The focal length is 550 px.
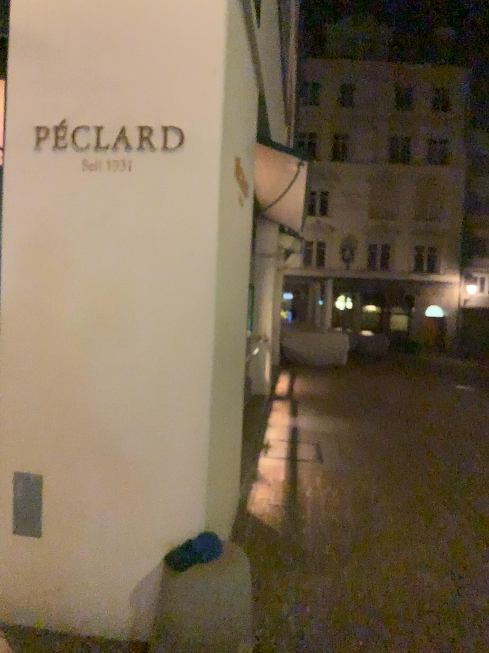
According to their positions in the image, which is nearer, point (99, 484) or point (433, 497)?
point (99, 484)

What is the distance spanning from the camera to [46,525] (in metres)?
2.53

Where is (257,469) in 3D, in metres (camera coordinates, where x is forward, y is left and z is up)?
(4.82, -0.12, -1.31)

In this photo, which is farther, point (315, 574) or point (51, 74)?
point (315, 574)

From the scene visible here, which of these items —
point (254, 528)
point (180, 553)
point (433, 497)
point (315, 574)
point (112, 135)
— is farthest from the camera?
point (433, 497)

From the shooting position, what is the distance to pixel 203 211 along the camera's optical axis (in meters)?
2.35

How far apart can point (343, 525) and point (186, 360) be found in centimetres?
218

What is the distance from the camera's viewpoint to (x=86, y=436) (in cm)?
248

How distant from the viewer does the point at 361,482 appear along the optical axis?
4758mm

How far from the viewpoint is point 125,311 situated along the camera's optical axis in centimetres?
243

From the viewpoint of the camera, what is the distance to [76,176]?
8.02 feet

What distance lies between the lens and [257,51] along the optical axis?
3.56m

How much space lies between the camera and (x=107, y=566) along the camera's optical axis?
2.49 m

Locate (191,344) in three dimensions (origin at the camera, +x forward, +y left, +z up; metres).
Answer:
(2.40, 0.23, -0.11)

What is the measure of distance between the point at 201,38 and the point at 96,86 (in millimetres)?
500

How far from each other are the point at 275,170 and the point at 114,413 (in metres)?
2.47

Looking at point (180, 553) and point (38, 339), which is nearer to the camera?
point (180, 553)

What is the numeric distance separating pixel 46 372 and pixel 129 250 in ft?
2.25

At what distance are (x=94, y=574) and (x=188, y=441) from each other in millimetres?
758

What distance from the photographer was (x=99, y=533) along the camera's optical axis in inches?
98.0

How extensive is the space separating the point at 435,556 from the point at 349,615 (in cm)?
105

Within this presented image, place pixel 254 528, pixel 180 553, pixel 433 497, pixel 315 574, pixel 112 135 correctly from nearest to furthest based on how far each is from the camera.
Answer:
pixel 180 553 → pixel 112 135 → pixel 315 574 → pixel 254 528 → pixel 433 497

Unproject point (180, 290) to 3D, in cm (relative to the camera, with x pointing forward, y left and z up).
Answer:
(238, 27, 12)
